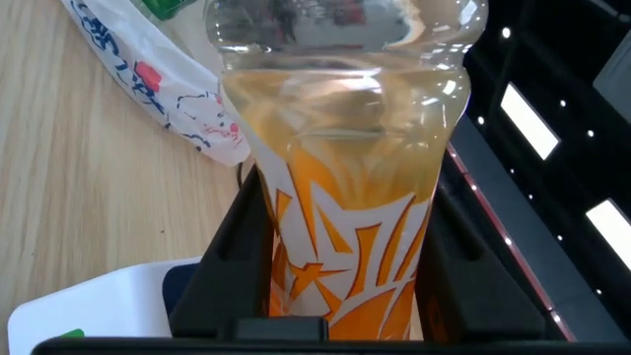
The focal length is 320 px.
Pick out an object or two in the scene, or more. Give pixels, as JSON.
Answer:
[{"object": "orange bottle", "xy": [345, 197]}]

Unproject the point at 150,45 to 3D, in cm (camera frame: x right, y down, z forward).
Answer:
(-13.8, -11.0, 26.6)

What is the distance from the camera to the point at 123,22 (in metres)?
0.25

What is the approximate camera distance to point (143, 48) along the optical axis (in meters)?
0.26

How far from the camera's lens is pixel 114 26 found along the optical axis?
0.25 metres

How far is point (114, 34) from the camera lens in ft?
0.84

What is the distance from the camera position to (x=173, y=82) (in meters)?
0.28

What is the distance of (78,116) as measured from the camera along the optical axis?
23.0 centimetres

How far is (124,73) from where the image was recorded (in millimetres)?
278

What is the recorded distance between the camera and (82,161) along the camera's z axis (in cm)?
21.6
